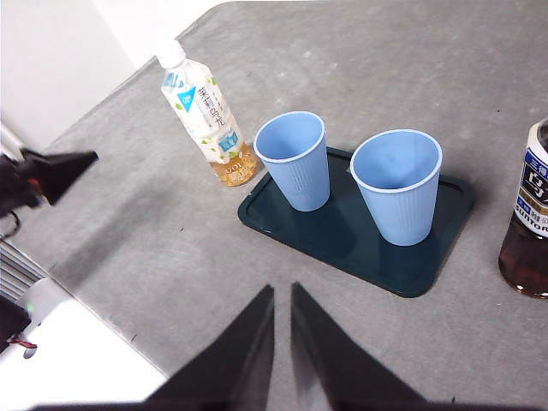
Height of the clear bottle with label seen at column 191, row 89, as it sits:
22 centimetres
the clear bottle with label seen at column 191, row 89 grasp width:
6 centimetres
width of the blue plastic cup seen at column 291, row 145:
7 centimetres
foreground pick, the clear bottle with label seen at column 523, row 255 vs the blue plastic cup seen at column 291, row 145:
The clear bottle with label
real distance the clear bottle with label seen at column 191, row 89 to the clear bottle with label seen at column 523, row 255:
36 centimetres
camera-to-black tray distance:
45 centimetres
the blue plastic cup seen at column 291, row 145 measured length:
12 centimetres
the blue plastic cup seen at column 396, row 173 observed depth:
41 centimetres
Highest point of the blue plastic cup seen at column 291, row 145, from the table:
11 centimetres
